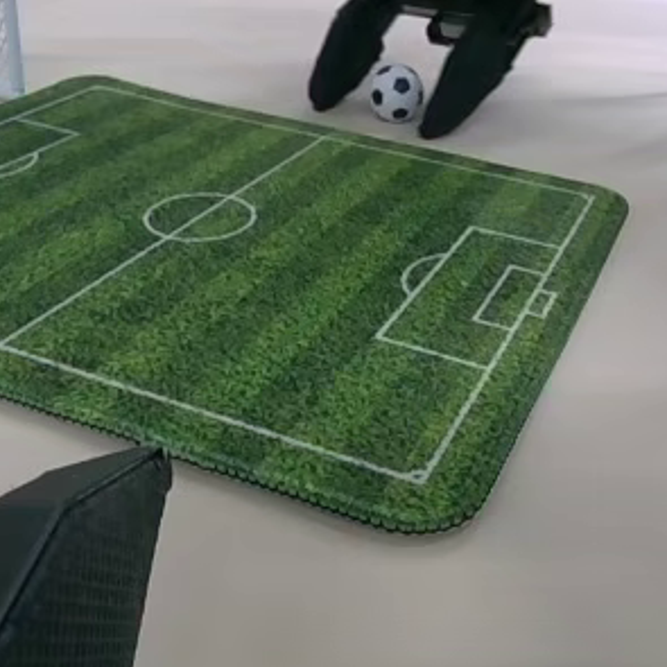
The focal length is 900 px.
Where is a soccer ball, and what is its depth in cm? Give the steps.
Location: (399, 96)
Opposite edges: (397, 66), (397, 123)
Span in pixels = 123 − 66 = 57 px
Physical span ≈ 2.3 cm
Depth = focal length × physical span ÷ span in pixels = 900 × 2.3 ÷ 57 = 36.3 cm
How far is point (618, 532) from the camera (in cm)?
18.1
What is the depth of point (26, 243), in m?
0.254
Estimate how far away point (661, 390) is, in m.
0.227
